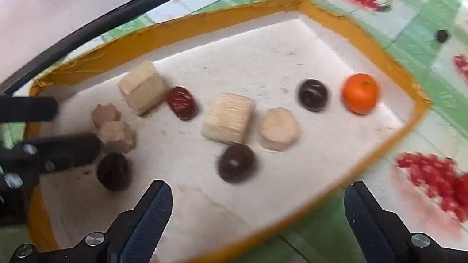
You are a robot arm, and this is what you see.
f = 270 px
the beige sugarcane chunk located at [230, 112] width estimate (cm): 2.8
closer: the red date located at [178, 98] or the dark round fruit located at [114, 168]: dark round fruit
est. distance the red date located at [178, 98] to the beige sugarcane chunk located at [230, 112] (cm): 4.9
the beige sugarcane chunk located at [230, 112] z distance from camera (cm): 18.4
